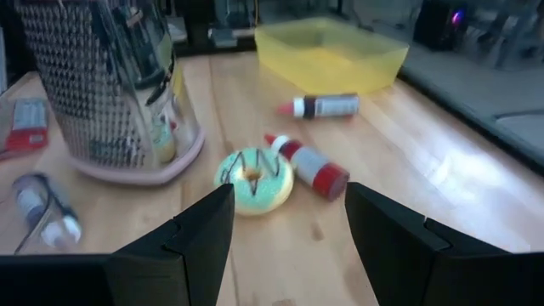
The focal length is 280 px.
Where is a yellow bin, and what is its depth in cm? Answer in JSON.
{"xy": [335, 59], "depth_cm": 62.3}
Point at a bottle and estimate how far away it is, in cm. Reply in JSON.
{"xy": [312, 106], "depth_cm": 40.5}
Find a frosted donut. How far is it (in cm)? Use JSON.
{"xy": [256, 169], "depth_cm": 29.5}
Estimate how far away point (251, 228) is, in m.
0.268
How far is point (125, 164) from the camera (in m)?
0.288
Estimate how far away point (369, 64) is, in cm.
45.0
